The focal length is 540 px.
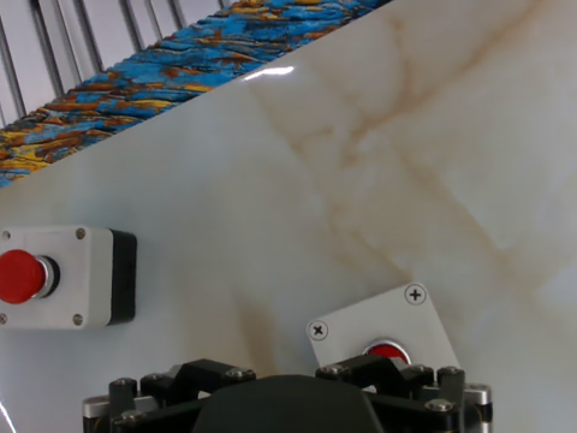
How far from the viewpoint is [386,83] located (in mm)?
413

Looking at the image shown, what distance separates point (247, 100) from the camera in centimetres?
43.6

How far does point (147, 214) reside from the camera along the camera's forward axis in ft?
1.450

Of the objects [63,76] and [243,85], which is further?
[63,76]

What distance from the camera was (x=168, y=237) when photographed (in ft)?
1.429

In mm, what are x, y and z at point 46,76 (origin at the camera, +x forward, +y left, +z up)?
(480, 212, 122)

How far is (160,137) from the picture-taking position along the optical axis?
0.448 m

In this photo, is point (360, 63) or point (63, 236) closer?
point (63, 236)

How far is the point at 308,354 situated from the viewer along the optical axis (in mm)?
401

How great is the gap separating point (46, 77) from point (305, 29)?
23.2 cm

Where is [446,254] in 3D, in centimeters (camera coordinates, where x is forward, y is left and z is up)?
(38.9, -11.3, -2.7)

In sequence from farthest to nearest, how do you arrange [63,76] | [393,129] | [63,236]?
[63,76] → [393,129] → [63,236]

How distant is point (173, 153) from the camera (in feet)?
1.456

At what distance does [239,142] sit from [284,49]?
0.081 meters

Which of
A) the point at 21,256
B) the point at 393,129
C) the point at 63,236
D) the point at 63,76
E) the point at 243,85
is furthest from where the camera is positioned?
the point at 63,76

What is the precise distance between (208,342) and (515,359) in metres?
0.222

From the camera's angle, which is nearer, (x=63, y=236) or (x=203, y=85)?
(x=63, y=236)

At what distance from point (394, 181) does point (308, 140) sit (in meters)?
0.074

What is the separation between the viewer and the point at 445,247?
1.280 ft

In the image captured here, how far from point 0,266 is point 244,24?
0.843 ft

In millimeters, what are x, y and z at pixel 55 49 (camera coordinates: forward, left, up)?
(481, 204, 146)

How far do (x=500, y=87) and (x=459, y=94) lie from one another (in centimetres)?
2.8

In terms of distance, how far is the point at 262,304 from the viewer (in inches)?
16.25
